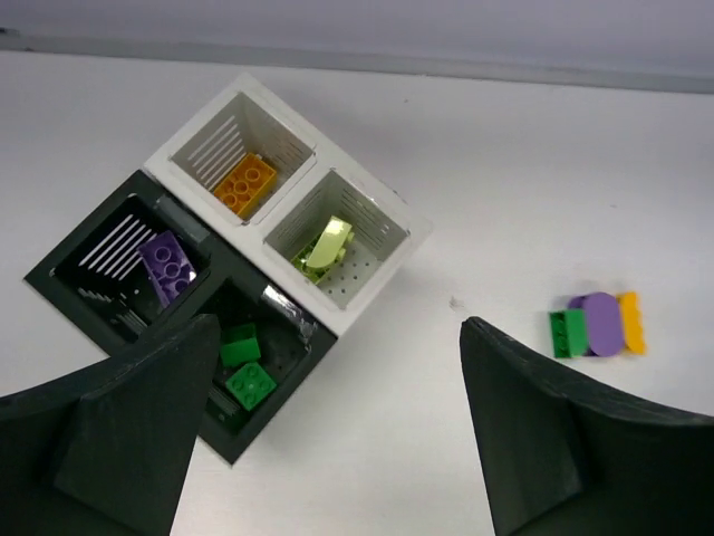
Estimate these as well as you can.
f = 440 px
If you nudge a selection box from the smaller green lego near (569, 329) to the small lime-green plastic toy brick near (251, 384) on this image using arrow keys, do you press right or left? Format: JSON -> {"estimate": "left"}
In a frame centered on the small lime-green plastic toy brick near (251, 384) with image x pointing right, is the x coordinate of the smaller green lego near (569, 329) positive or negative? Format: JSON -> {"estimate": "positive"}
